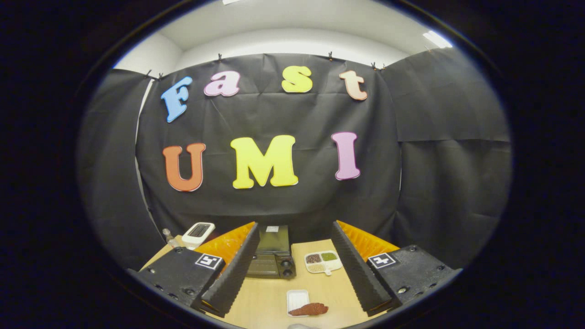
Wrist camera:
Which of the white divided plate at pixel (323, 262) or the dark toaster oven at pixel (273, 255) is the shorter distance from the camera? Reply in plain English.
From the camera's viewpoint, the closer of the white divided plate at pixel (323, 262) and the dark toaster oven at pixel (273, 255) is the dark toaster oven.
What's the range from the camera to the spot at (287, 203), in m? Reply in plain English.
The spot at (287, 203) lies at roughly 0.782 m from the camera.
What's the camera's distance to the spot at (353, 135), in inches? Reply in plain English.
In this image, the depth of the spot at (353, 135) is roughly 31.6 in.
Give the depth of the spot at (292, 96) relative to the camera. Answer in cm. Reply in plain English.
The spot at (292, 96) lies at roughly 78.0 cm from the camera.
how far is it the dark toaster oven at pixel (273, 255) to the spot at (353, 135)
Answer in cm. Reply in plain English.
Taking depth into account, the dark toaster oven at pixel (273, 255) and the spot at (353, 135) are 79.5 cm apart.
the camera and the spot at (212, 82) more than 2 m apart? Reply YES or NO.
NO.
